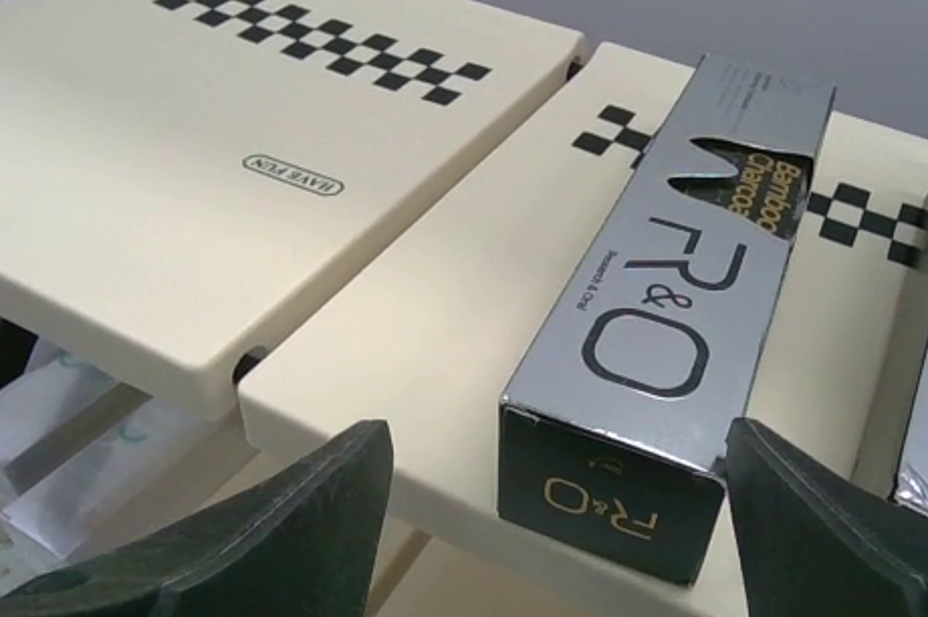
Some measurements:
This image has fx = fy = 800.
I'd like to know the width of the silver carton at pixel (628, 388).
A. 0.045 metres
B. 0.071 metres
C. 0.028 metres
A
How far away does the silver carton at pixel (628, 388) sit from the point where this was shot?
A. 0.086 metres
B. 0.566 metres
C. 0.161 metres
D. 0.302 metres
C
